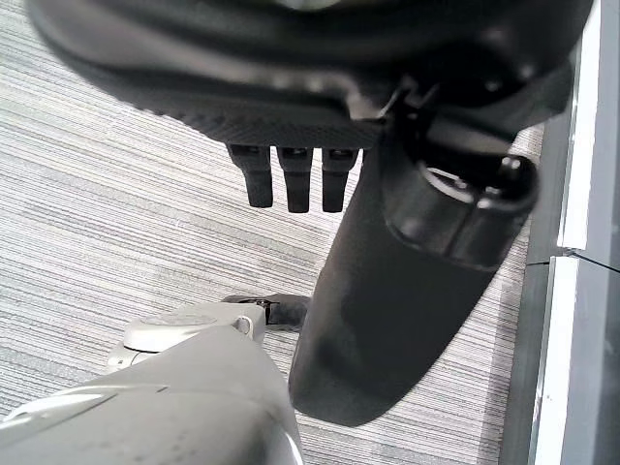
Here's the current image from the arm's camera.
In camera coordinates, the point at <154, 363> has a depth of 9.1 cm.
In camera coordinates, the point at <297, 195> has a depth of 14.8 cm.
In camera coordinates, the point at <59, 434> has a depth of 4.3 cm.
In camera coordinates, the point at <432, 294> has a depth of 6.4 cm.
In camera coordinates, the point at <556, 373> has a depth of 55.6 cm.
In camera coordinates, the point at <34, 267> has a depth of 49.4 cm.
